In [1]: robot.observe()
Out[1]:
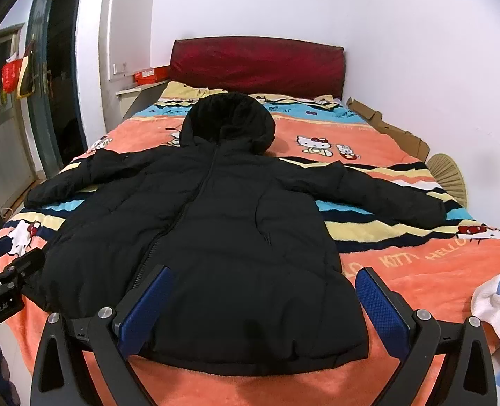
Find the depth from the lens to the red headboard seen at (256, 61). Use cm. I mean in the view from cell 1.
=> roughly 144.3 cm
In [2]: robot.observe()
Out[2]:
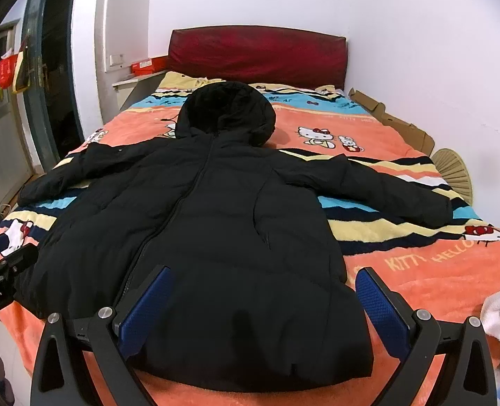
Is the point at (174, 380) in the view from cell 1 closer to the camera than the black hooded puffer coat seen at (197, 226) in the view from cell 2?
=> yes
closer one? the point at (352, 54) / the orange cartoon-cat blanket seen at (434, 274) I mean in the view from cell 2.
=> the orange cartoon-cat blanket seen at (434, 274)
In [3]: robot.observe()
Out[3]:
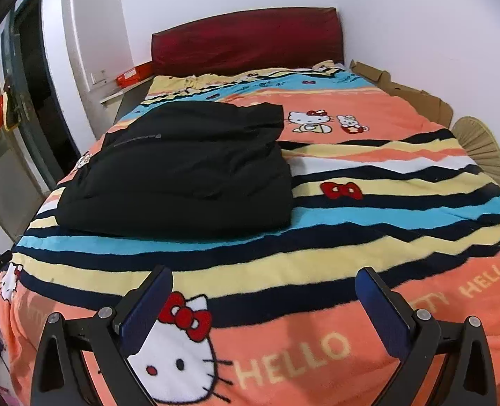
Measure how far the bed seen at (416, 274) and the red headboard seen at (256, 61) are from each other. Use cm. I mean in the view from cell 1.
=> roughly 173.4 cm
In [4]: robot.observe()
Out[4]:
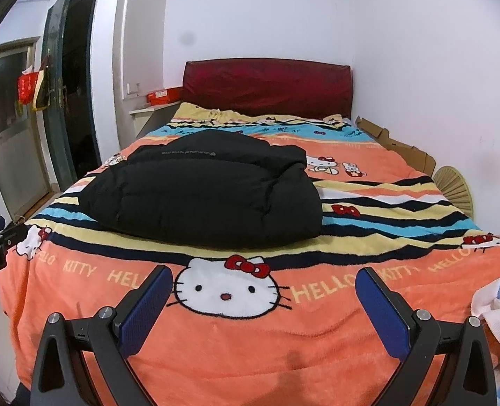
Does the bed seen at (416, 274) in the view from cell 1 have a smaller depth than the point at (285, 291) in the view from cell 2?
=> no
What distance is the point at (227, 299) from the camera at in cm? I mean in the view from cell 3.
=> roughly 22.0 cm
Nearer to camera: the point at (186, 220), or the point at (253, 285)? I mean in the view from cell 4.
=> the point at (253, 285)
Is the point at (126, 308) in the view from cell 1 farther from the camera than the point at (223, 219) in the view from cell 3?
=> no
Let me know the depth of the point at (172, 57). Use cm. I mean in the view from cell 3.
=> roughly 130.4 cm
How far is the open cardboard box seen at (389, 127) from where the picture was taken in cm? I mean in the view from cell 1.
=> roughly 92.1 cm
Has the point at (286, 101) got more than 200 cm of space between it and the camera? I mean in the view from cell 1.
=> no
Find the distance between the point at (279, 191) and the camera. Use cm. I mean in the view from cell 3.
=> roughly 29.6 cm
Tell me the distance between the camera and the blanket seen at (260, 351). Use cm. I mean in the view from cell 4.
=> roughly 19.6 cm
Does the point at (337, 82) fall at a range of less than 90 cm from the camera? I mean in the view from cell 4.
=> no
